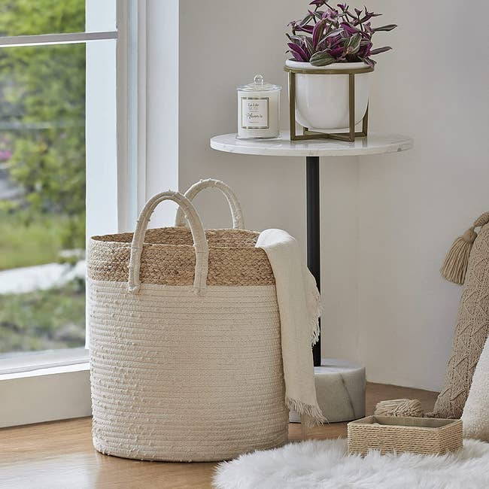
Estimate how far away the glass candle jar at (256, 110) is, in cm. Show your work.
Edge pixels: (259, 74), (259, 139)
Actual size: about 12.5 cm
Apparent size = 139 - 74 = 65 px
Focal length: about 2010 px
Distance from the camera = focal length * actual size / apparent size = 2010 * 12.5 / 65 = 386.5 cm
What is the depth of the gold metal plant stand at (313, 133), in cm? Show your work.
Edge pixels: (284, 69), (373, 69)
Actual size: about 17.4 cm
Apparent size = 373 - 284 = 89 px
Distance from the camera = focal length * actual size / apparent size = 2010 * 17.4 / 89 = 393.0 cm
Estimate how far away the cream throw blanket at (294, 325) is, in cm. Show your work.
Edge pixels: (279, 229), (316, 421)
Actual size: about 35.8 cm
Apparent size = sqrt((316 - 279)^2 + (421 - 229)^2) = 196 px
Distance from the camera = focal length * actual size / apparent size = 2010 * 35.8 / 196 = 367.1 cm
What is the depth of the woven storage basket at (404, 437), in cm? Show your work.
Edge pixels: (346, 434), (463, 433)
Actual size: about 20.7 cm
Apparent size = sqrt((463 - 346)^2 + (434 - 433)^2) = 117 px
Distance from the camera = focal length * actual size / apparent size = 2010 * 20.7 / 117 = 355.6 cm
